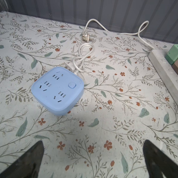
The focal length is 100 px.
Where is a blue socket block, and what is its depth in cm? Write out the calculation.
Position in the image: (57, 92)
Opposite edges: (43, 106), (73, 73)
Apparent size = sqrt((73 - 43)**2 + (106 - 73)**2) = 45 px
Real size ~ 9.9 cm
Distance from the camera = focal length * real size / apparent size = 100 * 9.9 / 45 = 22.0 cm
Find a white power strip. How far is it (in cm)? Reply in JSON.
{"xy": [171, 84], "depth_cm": 29.6}
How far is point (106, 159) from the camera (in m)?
0.191
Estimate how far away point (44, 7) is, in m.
0.442
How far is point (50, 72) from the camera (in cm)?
24.6
